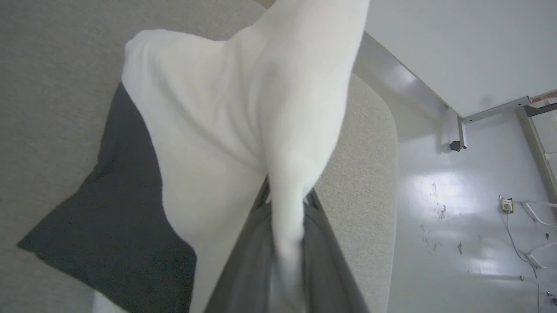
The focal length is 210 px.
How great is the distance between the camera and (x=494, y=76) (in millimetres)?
928

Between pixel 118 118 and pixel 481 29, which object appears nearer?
pixel 118 118

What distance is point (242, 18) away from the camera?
0.25 metres

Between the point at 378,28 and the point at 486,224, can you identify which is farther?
the point at 486,224

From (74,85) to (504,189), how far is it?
2170 mm

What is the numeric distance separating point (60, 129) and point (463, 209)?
150.4cm

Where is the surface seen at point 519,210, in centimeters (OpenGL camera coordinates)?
(171.6, -39.0, -144.7)

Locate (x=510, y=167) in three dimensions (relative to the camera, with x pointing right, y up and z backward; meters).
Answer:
(1.807, -0.090, -1.596)

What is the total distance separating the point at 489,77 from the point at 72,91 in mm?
1392

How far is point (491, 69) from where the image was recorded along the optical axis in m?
0.90

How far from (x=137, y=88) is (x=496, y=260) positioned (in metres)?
1.77

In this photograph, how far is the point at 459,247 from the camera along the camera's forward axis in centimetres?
100.2

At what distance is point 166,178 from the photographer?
158 mm

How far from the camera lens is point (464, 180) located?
118.5cm

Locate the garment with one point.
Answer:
(226, 121)

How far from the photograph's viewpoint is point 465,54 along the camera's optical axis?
2.889 ft

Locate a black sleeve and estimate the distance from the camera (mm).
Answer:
(109, 208), 142 mm

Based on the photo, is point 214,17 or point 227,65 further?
point 214,17

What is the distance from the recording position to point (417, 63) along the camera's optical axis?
98.4 centimetres
